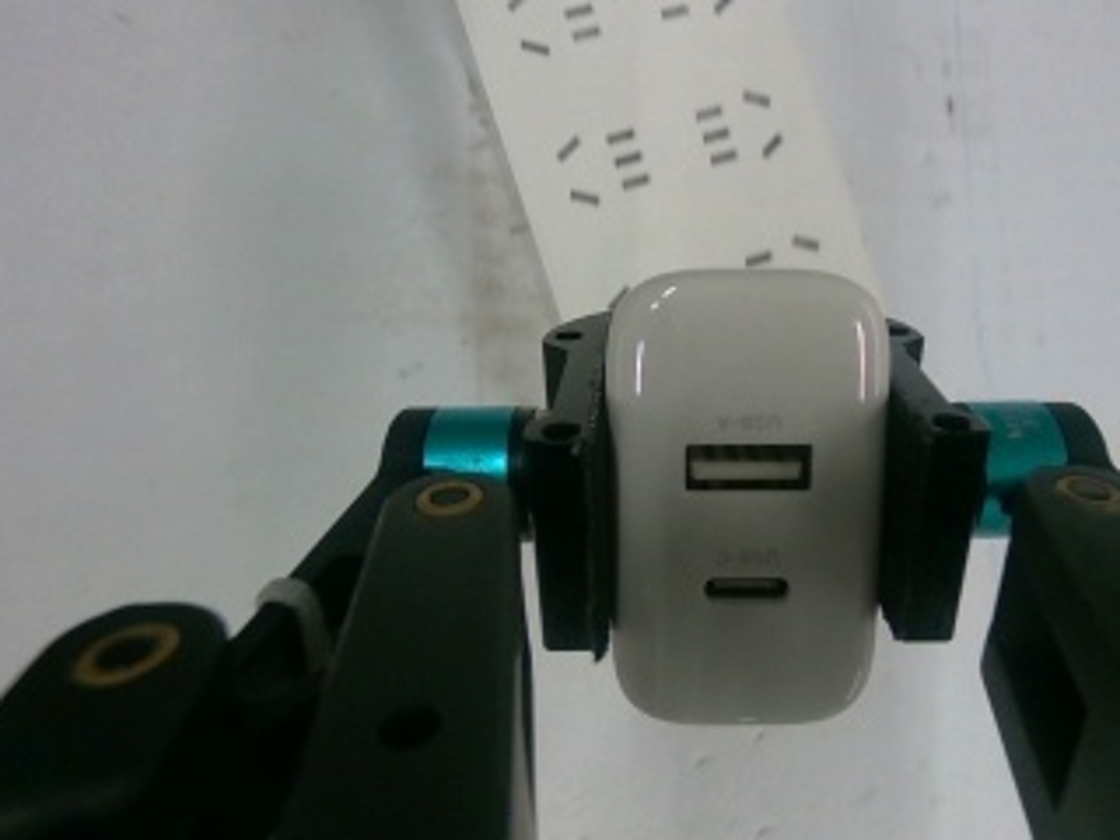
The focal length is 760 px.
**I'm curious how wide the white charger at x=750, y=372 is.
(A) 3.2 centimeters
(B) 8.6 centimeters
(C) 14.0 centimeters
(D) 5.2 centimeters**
A

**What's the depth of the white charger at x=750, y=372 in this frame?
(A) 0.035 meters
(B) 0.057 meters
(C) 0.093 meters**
C

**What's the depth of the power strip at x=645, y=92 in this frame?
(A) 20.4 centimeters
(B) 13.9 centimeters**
A

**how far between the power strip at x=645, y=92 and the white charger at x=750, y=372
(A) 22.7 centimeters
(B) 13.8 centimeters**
B

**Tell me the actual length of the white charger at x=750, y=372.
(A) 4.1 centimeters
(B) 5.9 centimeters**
B

